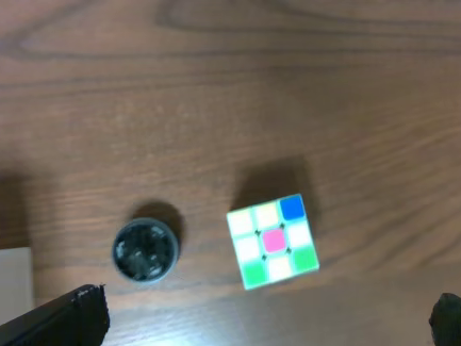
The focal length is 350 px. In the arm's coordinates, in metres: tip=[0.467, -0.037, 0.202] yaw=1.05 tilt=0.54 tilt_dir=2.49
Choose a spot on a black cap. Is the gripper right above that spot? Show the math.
Black cap: pixel (147, 251)
Where the gripper would land: (250, 260)
Offset right in the image ≈ -0.080 m
Offset up in the image ≈ 0.003 m
Image right, in the arm's axes = (cos(yaw), sin(yaw)) = (cos(1.05), sin(1.05)) = (0.498, 0.867)
Image up, in the arm's axes = (-sin(yaw), cos(yaw)) = (-0.867, 0.498)
Move = offset right × image right + offset up × image up = -0.080 × (0.498, 0.867) + 0.003 × (-0.867, 0.498) = (-0.042, -0.068) m
New position = tip + move = (0.467, -0.037) + (-0.042, -0.068) = (0.425, -0.105) m
Distance to move = √((-0.042)² + (-0.068)²) = 0.080 m
Lined up (within 0.02 m)? 0.080 ≥ 0.02, so no
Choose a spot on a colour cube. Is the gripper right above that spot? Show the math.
Colour cube: pixel (273, 242)
Where the gripper would land: (250, 260)
Offset right in the image ≈ 0.017 m
Offset up in the image ≈ 0.013 m
Image right, in the arm's axes = (cos(yaw), sin(yaw)) = (cos(1.05), sin(1.05)) = (0.498, 0.867)
Image up, in the arm's axes = (-sin(yaw), cos(yaw)) = (-0.867, 0.498)
Move = offset right × image right + offset up × image up = 0.017 × (0.498, 0.867) + 0.013 × (-0.867, 0.498) = (-0.003, 0.021) m
New position = tip + move = (0.467, -0.037) + (-0.003, 0.021) = (0.464, -0.016) m
Distance to move = √((-0.003)² + 0.021²) = 0.021 m
Lined up (within 0.02 m)? 0.021 ≥ 0.02, so no
